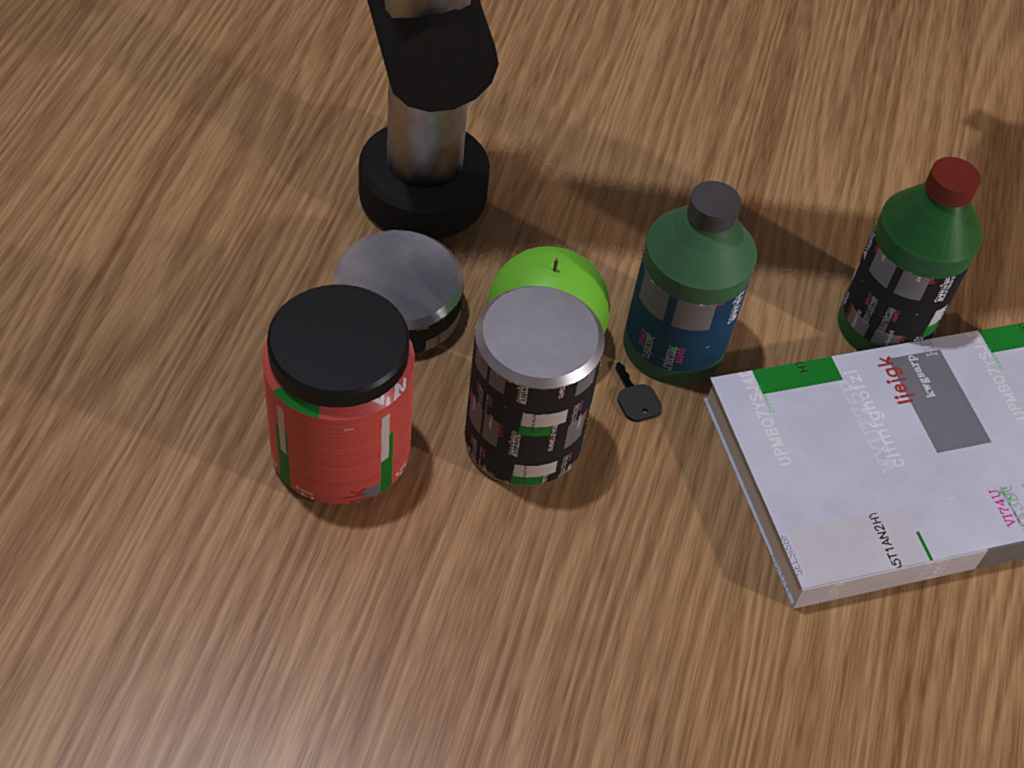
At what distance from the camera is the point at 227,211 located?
0.97 metres

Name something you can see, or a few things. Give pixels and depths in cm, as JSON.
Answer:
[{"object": "jar", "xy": [339, 393], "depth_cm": 75.3}, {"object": "key", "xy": [637, 398], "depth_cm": 90.4}]

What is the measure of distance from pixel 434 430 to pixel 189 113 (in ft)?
1.08

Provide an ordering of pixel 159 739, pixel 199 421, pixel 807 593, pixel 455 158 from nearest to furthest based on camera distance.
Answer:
1. pixel 159 739
2. pixel 807 593
3. pixel 199 421
4. pixel 455 158

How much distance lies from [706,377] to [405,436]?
21.6 cm

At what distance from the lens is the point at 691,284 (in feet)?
2.75

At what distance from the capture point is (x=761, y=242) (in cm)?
100.0

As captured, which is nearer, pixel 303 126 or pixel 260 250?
pixel 260 250

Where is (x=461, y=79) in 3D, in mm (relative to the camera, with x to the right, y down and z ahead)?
(-31, -188, 867)

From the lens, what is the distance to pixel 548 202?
100.5 cm

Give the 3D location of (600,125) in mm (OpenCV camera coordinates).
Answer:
(67, -195, 1057)

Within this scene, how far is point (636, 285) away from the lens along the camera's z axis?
0.89m

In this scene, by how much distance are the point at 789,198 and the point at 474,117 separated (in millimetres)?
241

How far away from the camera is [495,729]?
2.516 ft

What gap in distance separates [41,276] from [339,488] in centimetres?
26.9

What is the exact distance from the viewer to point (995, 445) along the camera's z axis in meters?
0.88

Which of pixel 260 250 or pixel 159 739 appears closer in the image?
pixel 159 739

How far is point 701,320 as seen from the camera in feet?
2.83
